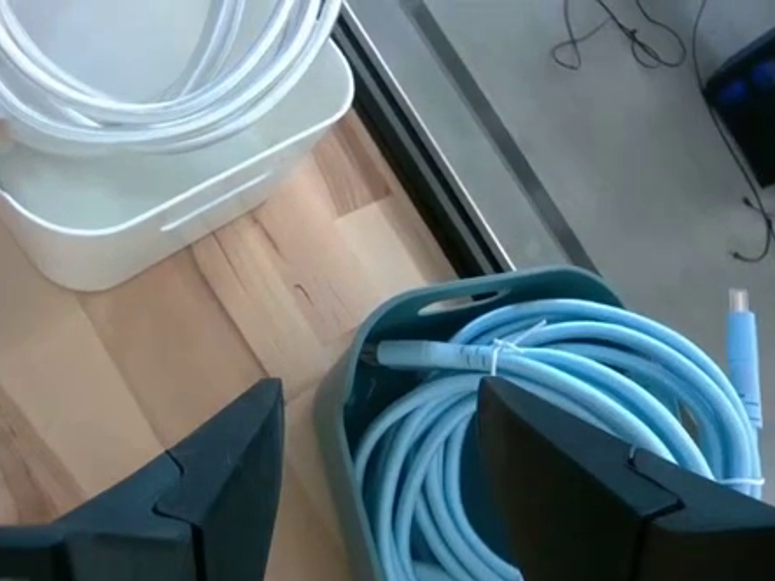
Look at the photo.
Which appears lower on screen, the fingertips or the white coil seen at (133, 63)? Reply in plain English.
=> In the picture, the fingertips appear lower than the white coil seen at (133, 63).
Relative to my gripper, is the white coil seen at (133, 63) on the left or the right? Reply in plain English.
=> Relative to the gripper, the white coil seen at (133, 63) is on the left.
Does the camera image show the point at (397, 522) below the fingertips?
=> Yes.
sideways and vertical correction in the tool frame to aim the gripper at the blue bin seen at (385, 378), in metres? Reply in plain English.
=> Aligning the claw with the blue bin seen at (385, 378) in gripper coordinates takes 0.009 metres to the right and 0.057 metres down.
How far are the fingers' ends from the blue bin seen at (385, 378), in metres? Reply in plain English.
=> The gap between the jaw tips and the blue bin seen at (385, 378) is about 0.136 metres.
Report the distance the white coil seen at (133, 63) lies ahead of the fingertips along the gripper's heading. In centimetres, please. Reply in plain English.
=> Moving straight along its axis, the tool tip reaches the level of the white coil seen at (133, 63) after 20.7 centimetres.
